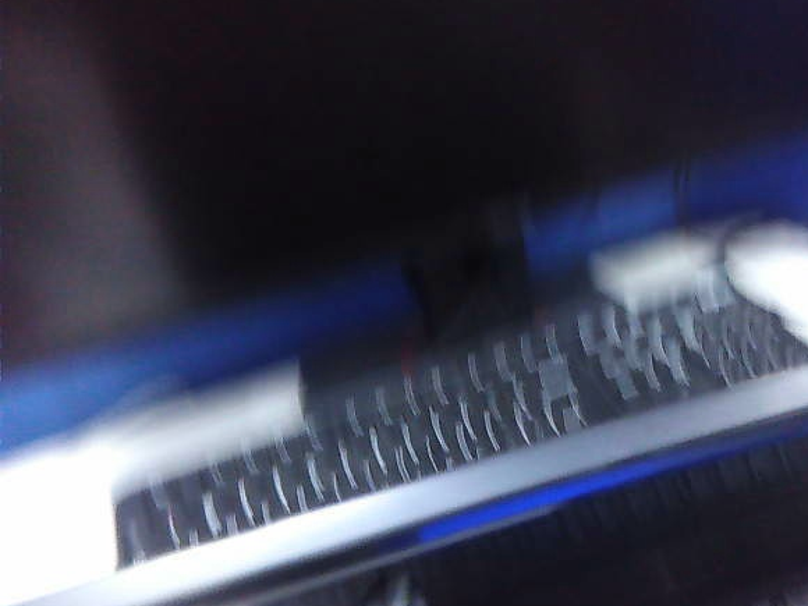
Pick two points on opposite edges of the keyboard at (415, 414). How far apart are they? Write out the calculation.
Real size ≈ 43.4 cm
Endpoints: (115, 505), (765, 309)
Size in pixels = √((765 - 115)² + (505 - 309)²) = 679 px
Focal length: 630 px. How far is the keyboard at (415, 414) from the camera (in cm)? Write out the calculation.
Distance = focal length · real size / size in pixels = 630 · 43.4 / 679 = 40.3 cm
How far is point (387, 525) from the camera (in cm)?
23.0
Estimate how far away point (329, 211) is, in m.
0.307
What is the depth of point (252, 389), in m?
0.486
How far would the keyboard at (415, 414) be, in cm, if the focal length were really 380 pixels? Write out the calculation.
Distance = focal length · real size / size in pixels = 380 · 43.4 / 679 = 24.3 cm
